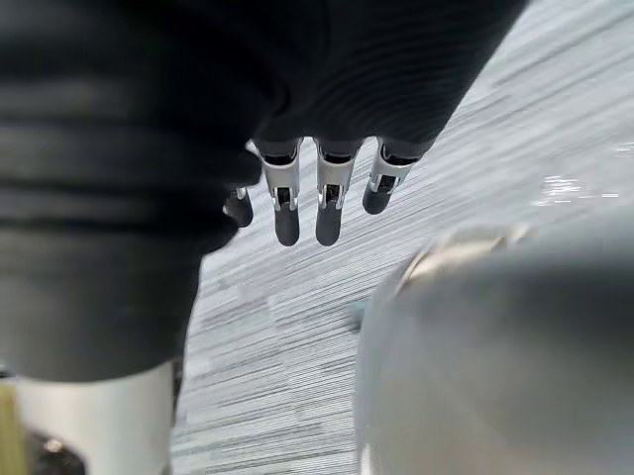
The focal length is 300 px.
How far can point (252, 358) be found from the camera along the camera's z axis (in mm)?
671

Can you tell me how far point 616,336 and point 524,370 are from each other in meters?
0.038

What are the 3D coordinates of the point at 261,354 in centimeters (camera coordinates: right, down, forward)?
(-10.5, 23.3, 66.2)

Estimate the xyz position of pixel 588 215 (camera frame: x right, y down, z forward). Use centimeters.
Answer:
(41.2, -5.1, 43.3)

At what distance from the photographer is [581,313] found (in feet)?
0.409

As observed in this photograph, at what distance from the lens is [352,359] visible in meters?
0.564

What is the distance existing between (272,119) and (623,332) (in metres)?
0.151

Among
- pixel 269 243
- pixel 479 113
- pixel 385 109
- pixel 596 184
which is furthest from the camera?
pixel 269 243

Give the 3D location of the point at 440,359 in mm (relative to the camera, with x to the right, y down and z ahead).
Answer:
(59, 49, 134)

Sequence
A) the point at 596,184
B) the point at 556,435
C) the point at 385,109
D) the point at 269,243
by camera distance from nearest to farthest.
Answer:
the point at 385,109 < the point at 556,435 < the point at 596,184 < the point at 269,243

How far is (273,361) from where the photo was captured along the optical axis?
2.116 feet

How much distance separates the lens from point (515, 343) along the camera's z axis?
0.122 m

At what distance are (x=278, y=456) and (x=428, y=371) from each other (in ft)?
2.010

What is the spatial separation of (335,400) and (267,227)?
0.393m

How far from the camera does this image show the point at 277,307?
0.657 metres

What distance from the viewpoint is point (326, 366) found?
0.587 meters

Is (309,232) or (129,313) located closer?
(129,313)

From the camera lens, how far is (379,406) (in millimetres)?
153

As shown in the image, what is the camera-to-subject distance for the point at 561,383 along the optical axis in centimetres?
10.6

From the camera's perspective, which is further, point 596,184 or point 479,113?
point 479,113

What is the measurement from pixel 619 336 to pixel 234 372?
27.22 inches

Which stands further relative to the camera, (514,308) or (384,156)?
(514,308)

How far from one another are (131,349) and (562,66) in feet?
2.273
